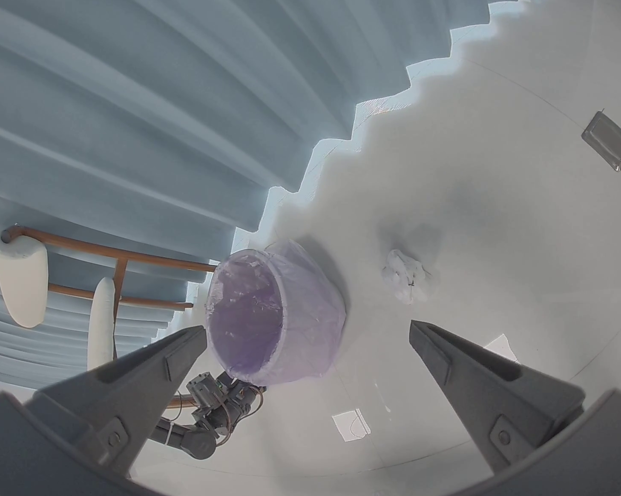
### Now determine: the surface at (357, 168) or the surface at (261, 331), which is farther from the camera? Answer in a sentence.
For the surface at (357, 168) versus the surface at (261, 331), the deeper object is the surface at (357, 168).

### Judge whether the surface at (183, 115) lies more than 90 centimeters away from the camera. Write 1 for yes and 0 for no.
0

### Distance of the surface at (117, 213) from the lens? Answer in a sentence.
The estimated depth of the surface at (117, 213) from the camera is 48.3 centimeters.

